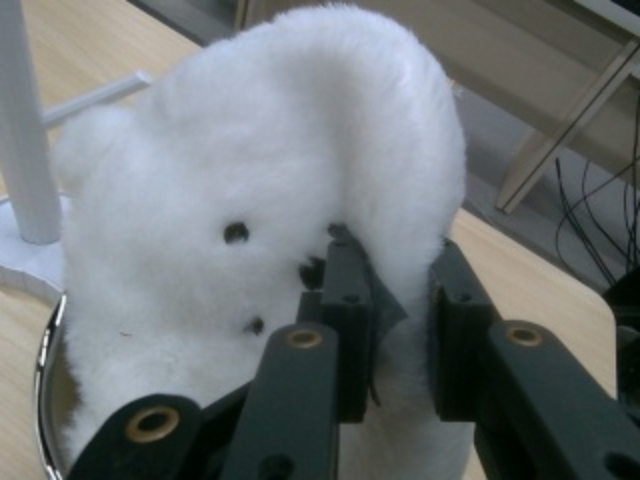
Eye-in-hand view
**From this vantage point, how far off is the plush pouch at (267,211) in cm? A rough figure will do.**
11 cm

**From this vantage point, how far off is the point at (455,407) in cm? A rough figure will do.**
8 cm

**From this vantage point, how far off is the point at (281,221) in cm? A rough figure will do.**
11 cm

